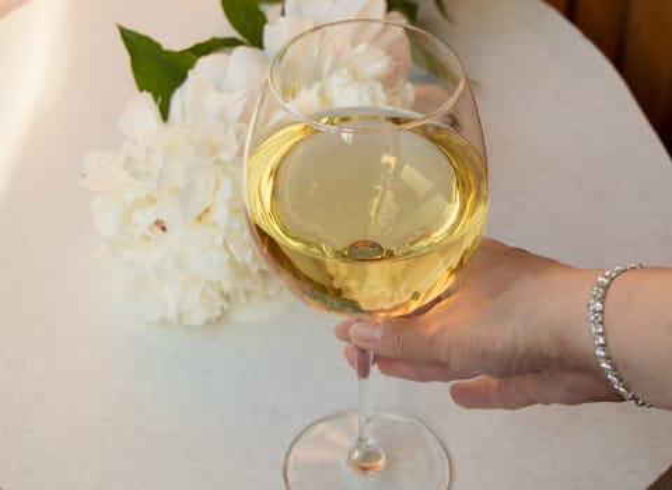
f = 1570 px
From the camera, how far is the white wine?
25.3 inches
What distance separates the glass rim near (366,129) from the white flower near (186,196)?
6.6 inches
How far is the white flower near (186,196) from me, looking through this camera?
28.7 inches
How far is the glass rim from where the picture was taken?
22.9 inches
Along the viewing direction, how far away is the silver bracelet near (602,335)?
26.3 inches
